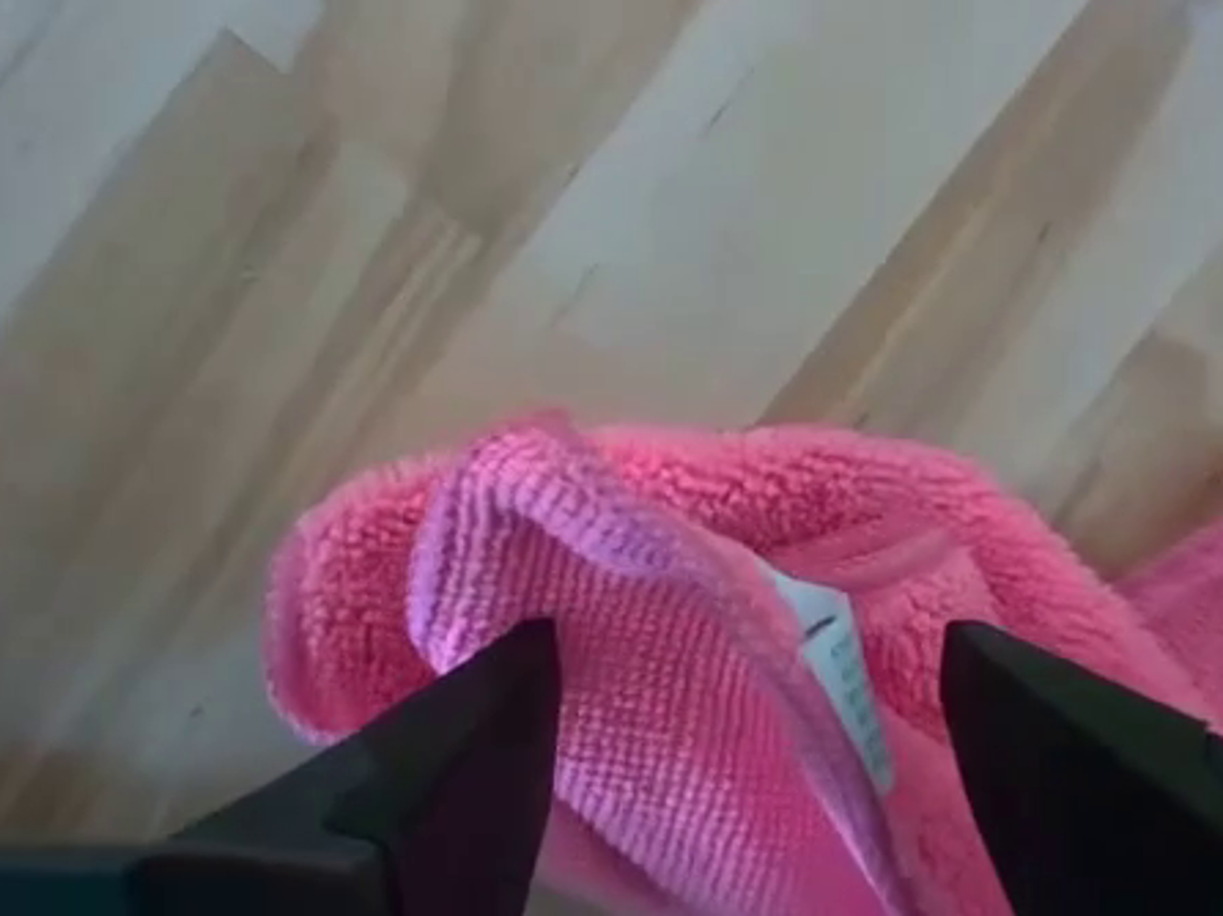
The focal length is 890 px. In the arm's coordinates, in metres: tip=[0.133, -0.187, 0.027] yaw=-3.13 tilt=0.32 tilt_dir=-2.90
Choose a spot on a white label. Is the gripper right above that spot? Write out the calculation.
White label: pixel (821, 604)
Where the gripper would land: (756, 656)
Offset right in the picture: about 0.007 m
Offset up in the picture: about 0.008 m
Picture right, in the arm's axes = (cos(yaw), sin(yaw)) = (cos(-3.13), sin(-3.13)) = (-1.000, -0.012)
Picture up, in the arm's axes = (-sin(yaw), cos(yaw)) = (0.012, -1.000)
Move = offset right * picture right + offset up * picture up = 0.007 * (-1.000, -0.012) + 0.008 * (0.012, -1.000) = (-0.007, -0.008) m
Goal = tip + move = (0.133, -0.187) + (-0.007, -0.008) = (0.126, -0.195) m
Length of the move = sqrt((-0.007)^2 + (-0.008)^2) = 0.011 m
Lined up (within 0.02 m)? 0.011 < 0.02, so yes
